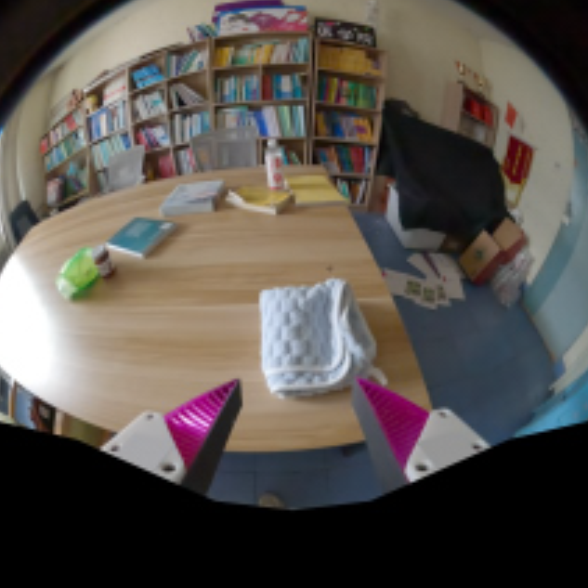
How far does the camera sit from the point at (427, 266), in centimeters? 164.4 centimeters
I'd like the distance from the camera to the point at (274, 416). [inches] 13.5 inches
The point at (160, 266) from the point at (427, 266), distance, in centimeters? 174.1 centimeters
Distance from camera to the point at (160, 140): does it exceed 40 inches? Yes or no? yes
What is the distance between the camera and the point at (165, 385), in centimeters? 36.3 centimeters
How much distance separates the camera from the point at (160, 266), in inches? 22.8 inches
